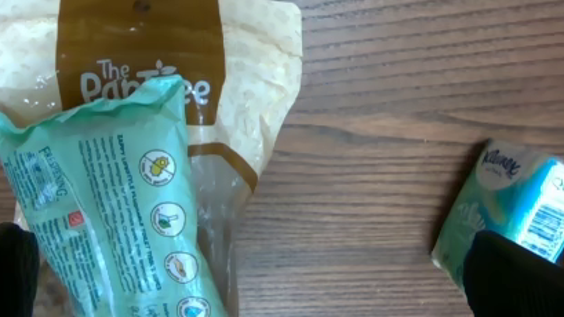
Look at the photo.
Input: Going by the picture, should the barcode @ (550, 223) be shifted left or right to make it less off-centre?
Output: left
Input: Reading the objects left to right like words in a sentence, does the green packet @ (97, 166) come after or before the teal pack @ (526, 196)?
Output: before
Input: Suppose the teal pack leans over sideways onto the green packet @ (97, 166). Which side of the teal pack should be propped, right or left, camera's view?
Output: left
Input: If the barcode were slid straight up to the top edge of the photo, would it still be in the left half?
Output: no
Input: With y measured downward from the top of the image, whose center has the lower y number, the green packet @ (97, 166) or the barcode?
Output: the green packet
